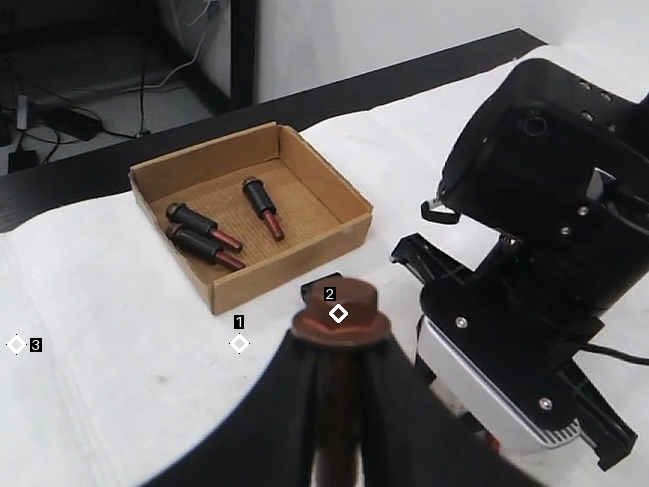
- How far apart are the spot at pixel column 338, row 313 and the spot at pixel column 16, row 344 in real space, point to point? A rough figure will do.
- about 0.36m
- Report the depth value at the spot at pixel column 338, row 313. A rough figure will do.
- about 0.10m
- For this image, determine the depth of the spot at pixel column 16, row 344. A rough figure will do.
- about 0.39m
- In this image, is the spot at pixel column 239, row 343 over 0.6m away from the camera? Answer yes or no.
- no
